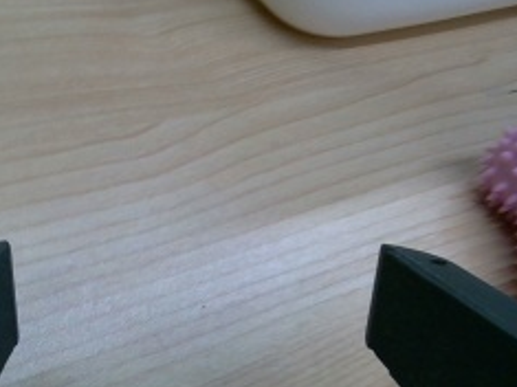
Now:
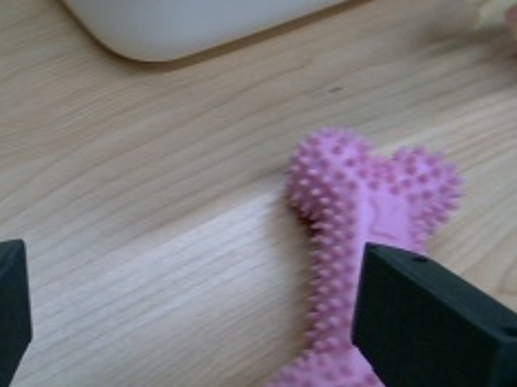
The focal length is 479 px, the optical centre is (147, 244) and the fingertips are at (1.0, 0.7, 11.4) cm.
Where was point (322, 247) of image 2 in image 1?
out of view
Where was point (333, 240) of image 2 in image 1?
out of view
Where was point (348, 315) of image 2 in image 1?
out of view
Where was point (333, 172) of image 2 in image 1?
out of view
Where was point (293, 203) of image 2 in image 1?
[490, 195]
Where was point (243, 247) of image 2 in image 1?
[428, 235]
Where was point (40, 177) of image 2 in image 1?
[207, 131]
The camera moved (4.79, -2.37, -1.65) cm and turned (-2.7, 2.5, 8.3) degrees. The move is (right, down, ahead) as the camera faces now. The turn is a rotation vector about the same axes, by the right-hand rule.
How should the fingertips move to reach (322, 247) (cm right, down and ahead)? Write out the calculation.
In image 1: out of view, so can't triangulate
Depth ~ 15.8 cm
Right of the camera = (x - centre x) * depth / focal length = (322 - 147) * 15.8 / 479 = 5.8 cm
Down from the camera = (y - centre y) * depth / focal length = (247 - 244) * 15.8 / 479 = 0.1 cm
From the fingertips = (right, down, depth) - fingertips = (5.8, 0.1, 15.8) - (1.0, 0.7, 11.4) = (4.8, -0.6, 4.4) cm
Would the fingertips close on that exact spot? no
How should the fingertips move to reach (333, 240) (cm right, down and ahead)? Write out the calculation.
In image 1: out of view, so can't triangulate
Depth ~ 15.2 cm
Right of the camera = (x - centre x) * depth / focal length = (333 - 147) * 15.2 / 479 = 5.9 cm
Down from the camera = (y - centre y) * depth / focal length = (240 - 244) * 15.2 / 479 = -0.1 cm
From the fingertips = (right, down, depth) - fingertips = (5.9, -0.1, 15.2) - (1.0, 0.7, 11.4) = (4.9, -0.8, 3.8) cm
Would the fingertips close on that exact spot? no
